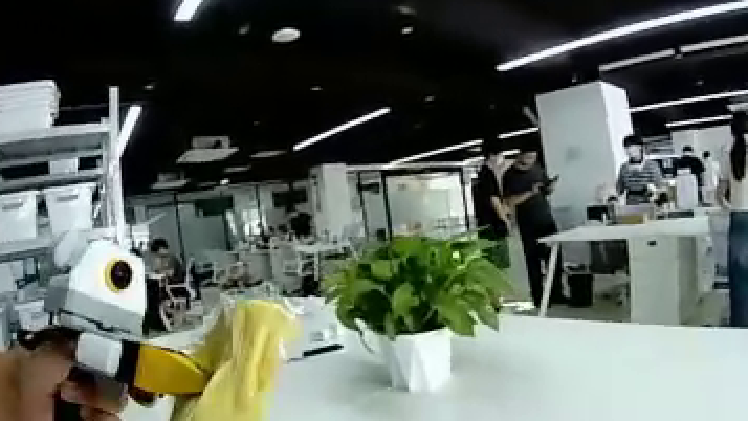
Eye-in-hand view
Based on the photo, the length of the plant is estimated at 0.36 m.
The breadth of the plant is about 0.18 m.
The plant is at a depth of 0.84 m.
